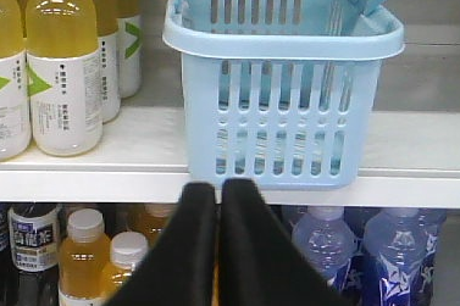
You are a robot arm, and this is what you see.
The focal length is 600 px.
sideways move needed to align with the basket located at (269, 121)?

right by 5 centimetres

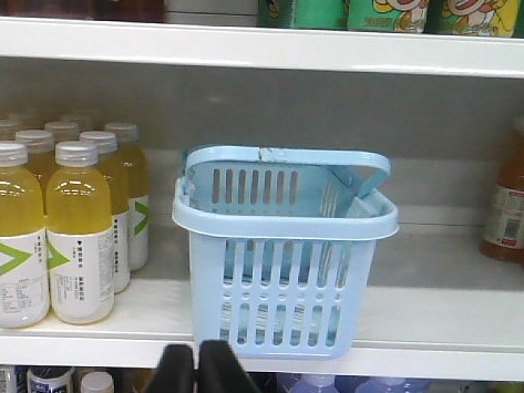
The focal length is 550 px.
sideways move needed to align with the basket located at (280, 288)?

right by 8 centimetres

